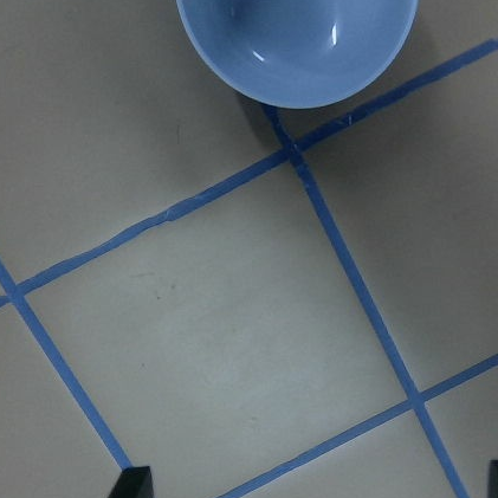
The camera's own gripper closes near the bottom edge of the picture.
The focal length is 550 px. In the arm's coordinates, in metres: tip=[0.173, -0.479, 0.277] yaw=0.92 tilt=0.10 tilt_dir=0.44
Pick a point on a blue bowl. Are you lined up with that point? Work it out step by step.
Blue bowl: pixel (288, 49)
Spot straight below the gripper: (261, 295)
Error right in the picture ~ 0.022 m
Error up in the picture ~ 0.184 m
Picture right, in the arm's axes = (cos(yaw), sin(yaw)) = (cos(0.92), sin(0.92)) = (0.606, 0.796)
Picture up, in the arm's axes = (-sin(yaw), cos(yaw)) = (-0.796, 0.606)
Move = error right * picture right + error up * picture up = 0.022 * (0.606, 0.796) + 0.184 * (-0.796, 0.606) = (-0.133, 0.129) m
Target = tip + move = (0.173, -0.479) + (-0.133, 0.129) = (0.040, -0.350) m
Length of the move = sqrt((-0.133)**2 + 0.129**2) = 0.185 m
Lined up (within 0.02 m)? 0.185 >= 0.02, so no
